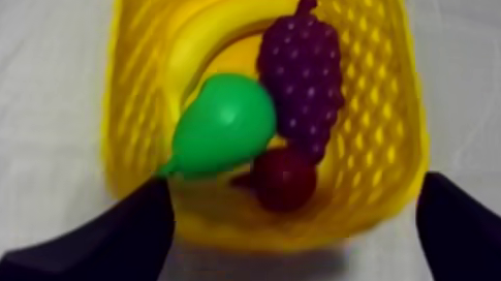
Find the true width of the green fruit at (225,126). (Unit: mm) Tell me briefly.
To fit around the green fruit at (225,126), the fingers should spread 55 millimeters.
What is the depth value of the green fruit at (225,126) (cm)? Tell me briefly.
The green fruit at (225,126) sits 23.6 centimeters from the camera.
